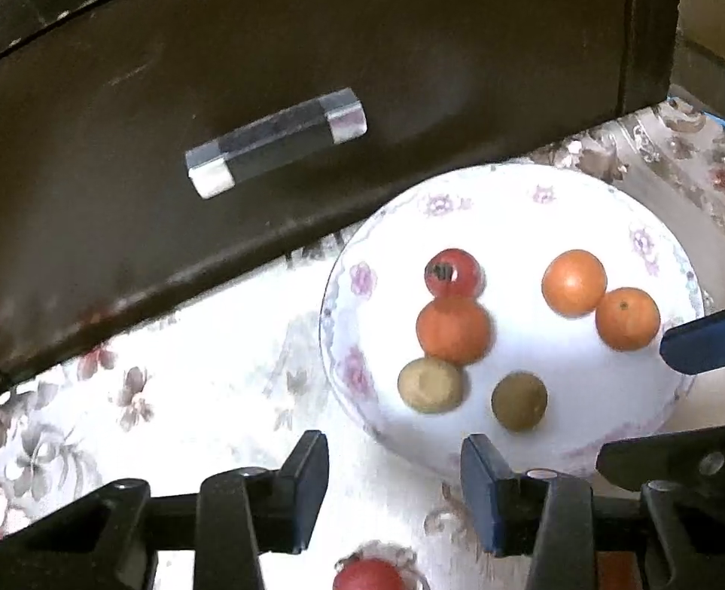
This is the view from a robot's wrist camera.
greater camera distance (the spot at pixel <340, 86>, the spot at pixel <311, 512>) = the spot at pixel <340, 86>
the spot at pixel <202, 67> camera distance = 9.5 inches
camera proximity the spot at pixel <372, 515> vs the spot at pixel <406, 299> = the spot at pixel <372, 515>
